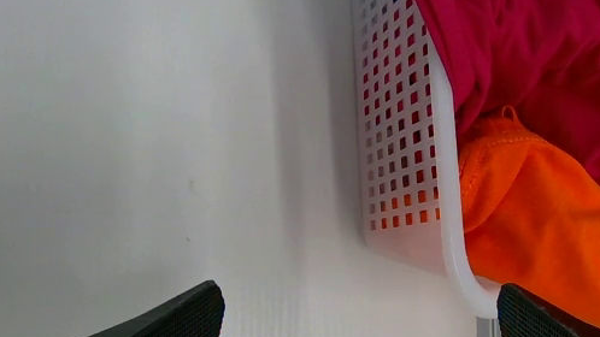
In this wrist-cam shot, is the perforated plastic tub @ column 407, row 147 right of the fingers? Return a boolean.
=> True
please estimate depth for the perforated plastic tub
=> 9.9 inches.
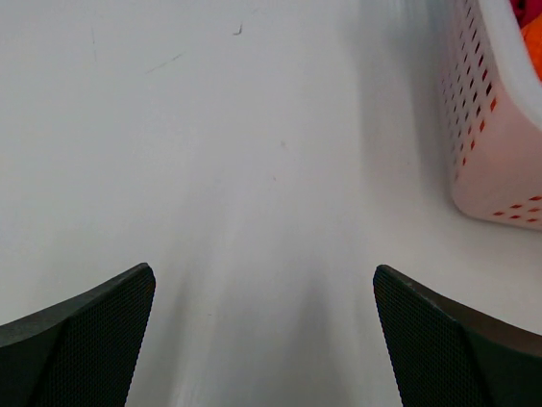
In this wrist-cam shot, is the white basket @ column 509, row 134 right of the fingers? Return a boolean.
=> True
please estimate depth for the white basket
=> 6.1 inches.
